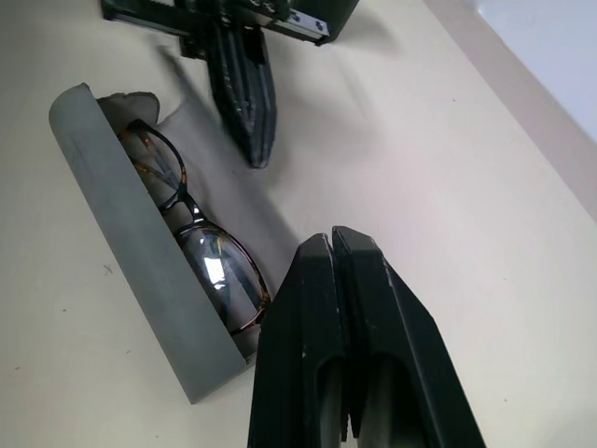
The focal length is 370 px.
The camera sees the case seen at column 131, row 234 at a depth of 14cm.
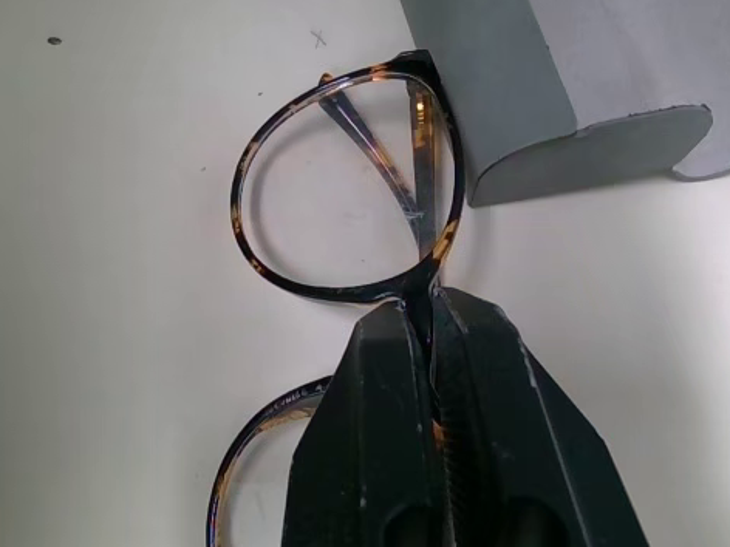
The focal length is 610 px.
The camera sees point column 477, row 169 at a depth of 13cm.
